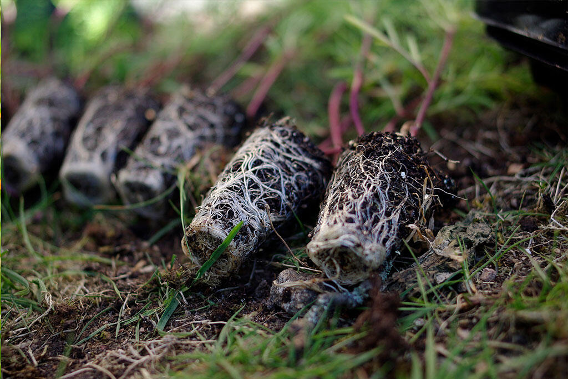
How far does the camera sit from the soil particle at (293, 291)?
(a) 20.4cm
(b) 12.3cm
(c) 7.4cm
b
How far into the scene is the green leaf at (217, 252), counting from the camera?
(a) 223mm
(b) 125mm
b
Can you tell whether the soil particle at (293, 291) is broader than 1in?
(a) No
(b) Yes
a
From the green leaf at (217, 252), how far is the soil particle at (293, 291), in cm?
2.0cm
